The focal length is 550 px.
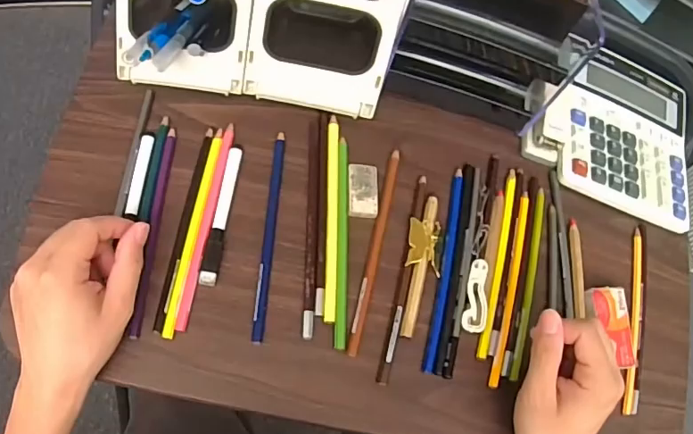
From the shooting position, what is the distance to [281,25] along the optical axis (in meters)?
0.462

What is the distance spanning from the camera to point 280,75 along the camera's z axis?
421 millimetres

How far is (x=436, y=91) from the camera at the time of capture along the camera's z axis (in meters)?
0.480

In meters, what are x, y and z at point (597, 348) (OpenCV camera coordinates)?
(0.170, 0.077, 0.330)

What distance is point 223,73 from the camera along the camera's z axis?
418mm

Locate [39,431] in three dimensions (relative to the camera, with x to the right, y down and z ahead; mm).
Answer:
(-201, 134, 296)

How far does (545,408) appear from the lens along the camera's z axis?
0.330 meters

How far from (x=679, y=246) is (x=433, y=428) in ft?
1.047

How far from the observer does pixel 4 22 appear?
1277 mm

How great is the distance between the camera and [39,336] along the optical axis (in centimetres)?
29.5

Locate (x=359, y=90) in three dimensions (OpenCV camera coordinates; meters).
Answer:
(0.012, -0.101, 0.427)

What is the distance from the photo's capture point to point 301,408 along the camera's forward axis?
355 millimetres

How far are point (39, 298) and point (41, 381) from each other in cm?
5.8

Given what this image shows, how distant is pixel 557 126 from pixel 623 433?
0.873ft

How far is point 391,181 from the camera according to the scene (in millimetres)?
432

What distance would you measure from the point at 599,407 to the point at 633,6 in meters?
1.250

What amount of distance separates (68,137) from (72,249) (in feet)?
0.509

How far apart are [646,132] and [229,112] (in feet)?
1.289
